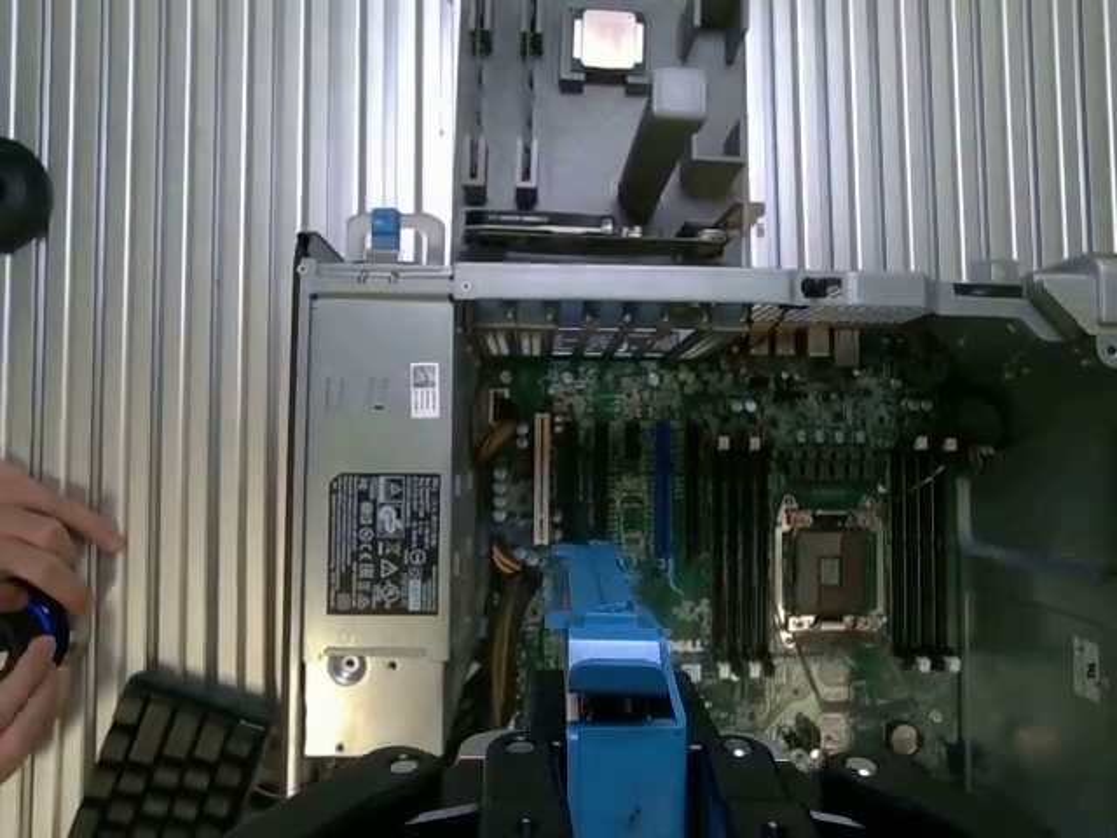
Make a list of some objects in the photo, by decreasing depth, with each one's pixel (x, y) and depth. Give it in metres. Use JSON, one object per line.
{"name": "gray plastic part", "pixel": [583, 138], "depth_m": 0.484}
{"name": "gray plastic part", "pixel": [573, 77], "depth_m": 0.477}
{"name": "computer processor", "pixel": [601, 46], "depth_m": 0.474}
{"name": "gray plastic part", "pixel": [526, 161], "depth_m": 0.471}
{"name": "gray plastic part", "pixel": [700, 177], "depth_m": 0.469}
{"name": "gray plastic part", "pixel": [475, 151], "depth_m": 0.469}
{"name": "computer processor", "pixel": [829, 564], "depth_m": 0.468}
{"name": "green motherboard", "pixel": [784, 519], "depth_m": 0.468}
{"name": "black keyboard", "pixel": [175, 760], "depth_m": 0.430}
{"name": "gray plastic part", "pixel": [676, 109], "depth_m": 0.348}

